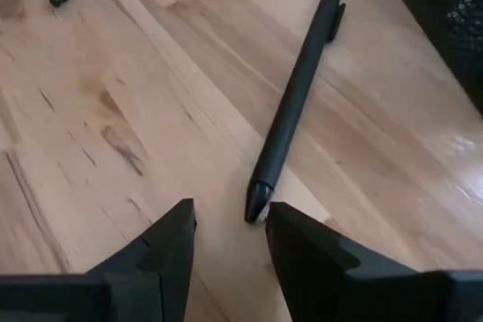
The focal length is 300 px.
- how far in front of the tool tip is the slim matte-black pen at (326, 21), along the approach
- Roughly 4.9 centimetres.
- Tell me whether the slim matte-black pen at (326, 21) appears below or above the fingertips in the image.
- Above.
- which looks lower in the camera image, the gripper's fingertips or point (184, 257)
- Point (184, 257).
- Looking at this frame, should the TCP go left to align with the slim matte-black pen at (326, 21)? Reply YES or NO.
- NO
